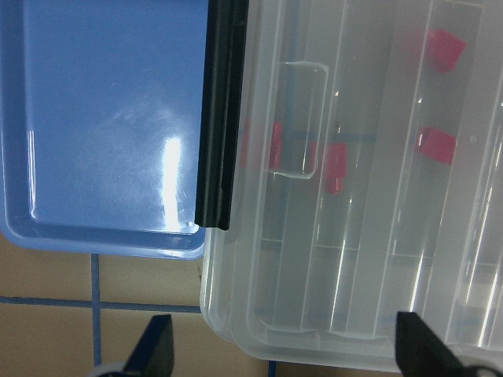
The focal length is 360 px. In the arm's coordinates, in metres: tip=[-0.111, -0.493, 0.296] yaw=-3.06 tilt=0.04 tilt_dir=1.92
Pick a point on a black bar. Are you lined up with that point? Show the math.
Black bar: pixel (220, 118)
Spot straight below the gripper: (262, 200)
Error right in the picture ≈ -0.035 m
Error up in the picture ≈ 0.093 m
Picture right, in the arm's axes = (cos(yaw), sin(yaw)) = (cos(-3.06), sin(-3.06)) = (-0.997, -0.082)
Picture up, in the arm's axes = (-sin(yaw), cos(yaw)) = (0.082, -0.997)
Move = error right × picture right + error up × picture up = -0.035 × (-0.997, -0.082) + 0.093 × (0.082, -0.997) = (0.043, -0.090) m
Target = tip + move = (-0.111, -0.493) + (0.043, -0.090) = (-0.068, -0.583) m
Distance to move = √(0.043² + (-0.090)²) = 0.100 m
Lined up (within 0.02 m)? 0.100 ≥ 0.02, so no
